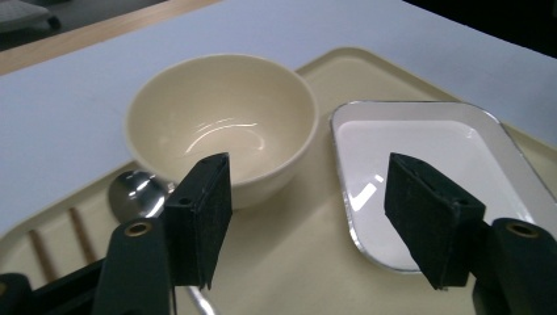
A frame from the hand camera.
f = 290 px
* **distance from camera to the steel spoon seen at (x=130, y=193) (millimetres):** 192
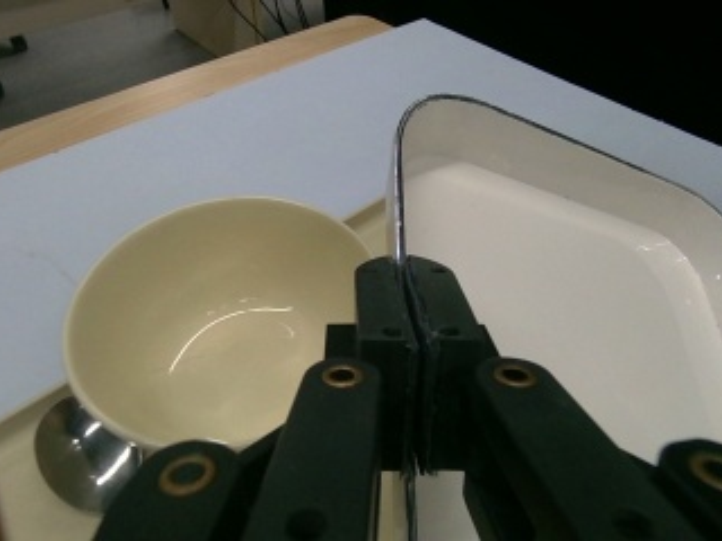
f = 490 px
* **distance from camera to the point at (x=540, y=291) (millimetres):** 188
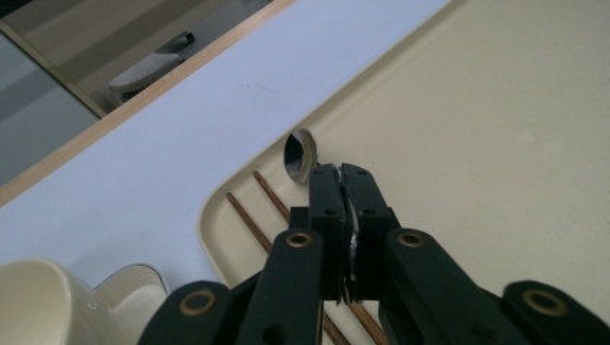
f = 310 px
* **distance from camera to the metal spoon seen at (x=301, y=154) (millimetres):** 196
